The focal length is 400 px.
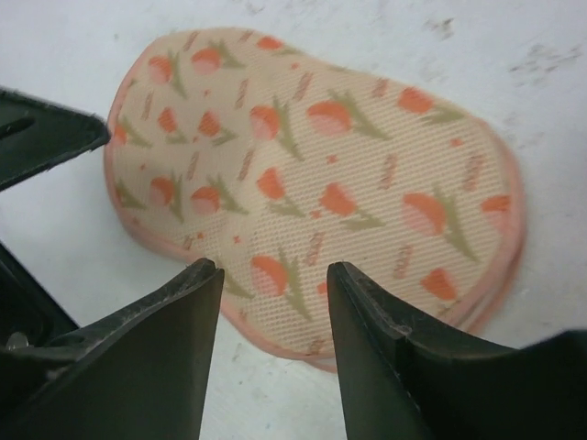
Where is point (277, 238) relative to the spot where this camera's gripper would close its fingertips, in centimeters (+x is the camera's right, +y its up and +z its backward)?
(-0.3, 0.6, -11.6)

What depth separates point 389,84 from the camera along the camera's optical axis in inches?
10.05

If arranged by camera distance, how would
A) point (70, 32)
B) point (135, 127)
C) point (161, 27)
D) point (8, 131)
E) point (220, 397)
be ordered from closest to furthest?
point (8, 131), point (220, 397), point (135, 127), point (161, 27), point (70, 32)

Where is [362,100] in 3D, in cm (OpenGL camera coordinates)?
(4.5, 7.7, -25.9)

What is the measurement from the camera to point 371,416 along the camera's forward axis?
0.269ft

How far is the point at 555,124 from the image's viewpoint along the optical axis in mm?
243

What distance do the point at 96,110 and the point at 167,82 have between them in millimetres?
110

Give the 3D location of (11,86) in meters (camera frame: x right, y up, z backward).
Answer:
(-0.322, 0.152, -0.438)

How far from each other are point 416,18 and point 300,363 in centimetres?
25.6

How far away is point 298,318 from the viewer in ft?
0.819

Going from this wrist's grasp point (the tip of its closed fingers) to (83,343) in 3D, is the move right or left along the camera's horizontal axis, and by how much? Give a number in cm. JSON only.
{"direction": "left", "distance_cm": 2.9}

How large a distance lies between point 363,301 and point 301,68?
0.218 metres

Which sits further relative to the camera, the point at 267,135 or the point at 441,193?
the point at 267,135

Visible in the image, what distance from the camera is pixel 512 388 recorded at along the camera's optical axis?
40mm

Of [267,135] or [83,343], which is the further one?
[267,135]

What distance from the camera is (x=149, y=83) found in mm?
329

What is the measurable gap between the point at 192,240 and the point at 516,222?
204 millimetres

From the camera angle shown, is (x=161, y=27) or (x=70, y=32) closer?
(x=161, y=27)

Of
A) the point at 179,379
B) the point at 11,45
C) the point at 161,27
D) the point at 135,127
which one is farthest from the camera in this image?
the point at 11,45

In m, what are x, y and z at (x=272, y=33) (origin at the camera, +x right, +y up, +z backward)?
(-0.017, 0.153, -0.325)

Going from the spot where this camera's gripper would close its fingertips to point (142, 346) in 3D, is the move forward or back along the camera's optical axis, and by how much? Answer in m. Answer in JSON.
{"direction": "back", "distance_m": 0.078}

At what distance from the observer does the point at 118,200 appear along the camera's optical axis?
1.011 feet

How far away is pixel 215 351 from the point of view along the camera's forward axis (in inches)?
11.61

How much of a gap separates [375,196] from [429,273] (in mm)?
55

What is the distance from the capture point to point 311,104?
0.272m

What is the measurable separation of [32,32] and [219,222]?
36.6 centimetres

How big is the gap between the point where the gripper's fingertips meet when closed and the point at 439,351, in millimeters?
91
